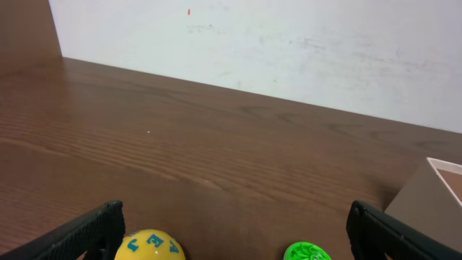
<question>Give the two-axis move, ignoring depth, that centers the gripper on the yellow lettered ball.</question>
<answer>0.06m to the left and 0.08m down</answer>
<question>How far does the hand have to reach forward to get level with the yellow lettered ball?</question>
<answer>Approximately 0.05m</answer>
